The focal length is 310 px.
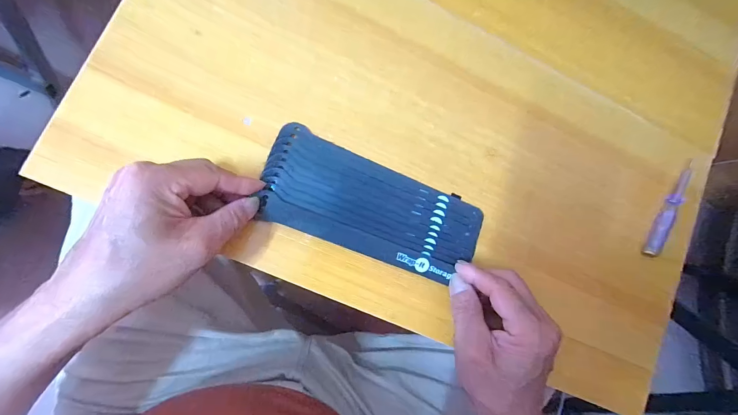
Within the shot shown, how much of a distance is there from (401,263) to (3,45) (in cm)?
107.6

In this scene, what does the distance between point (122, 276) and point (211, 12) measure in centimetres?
23.3

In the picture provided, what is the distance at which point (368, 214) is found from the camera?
0.279 m

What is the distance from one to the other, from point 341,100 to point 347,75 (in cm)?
2.4

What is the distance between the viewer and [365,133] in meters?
0.287

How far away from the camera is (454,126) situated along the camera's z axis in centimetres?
30.2

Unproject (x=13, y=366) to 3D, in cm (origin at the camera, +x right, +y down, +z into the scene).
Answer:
(-19.5, 8.7, 17.2)

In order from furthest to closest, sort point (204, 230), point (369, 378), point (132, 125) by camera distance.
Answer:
1. point (369, 378)
2. point (132, 125)
3. point (204, 230)

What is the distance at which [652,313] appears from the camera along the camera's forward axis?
0.337 m

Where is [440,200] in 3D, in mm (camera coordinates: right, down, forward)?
(67, -7, 293)

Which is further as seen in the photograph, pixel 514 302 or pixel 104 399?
pixel 104 399

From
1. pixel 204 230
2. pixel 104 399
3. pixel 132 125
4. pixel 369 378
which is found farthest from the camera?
pixel 369 378

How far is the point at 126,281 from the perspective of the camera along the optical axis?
0.182 metres

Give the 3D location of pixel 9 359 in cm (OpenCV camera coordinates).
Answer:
(-19.6, 8.3, 17.1)

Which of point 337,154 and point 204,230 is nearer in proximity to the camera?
point 204,230

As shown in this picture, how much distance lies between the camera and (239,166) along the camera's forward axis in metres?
0.268

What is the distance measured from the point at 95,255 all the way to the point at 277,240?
0.119m

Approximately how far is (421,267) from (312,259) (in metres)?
0.097

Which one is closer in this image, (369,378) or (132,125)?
(132,125)

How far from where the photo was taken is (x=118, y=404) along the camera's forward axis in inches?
11.53

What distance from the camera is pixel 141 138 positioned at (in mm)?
262

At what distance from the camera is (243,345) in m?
0.354

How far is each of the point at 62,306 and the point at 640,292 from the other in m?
0.510
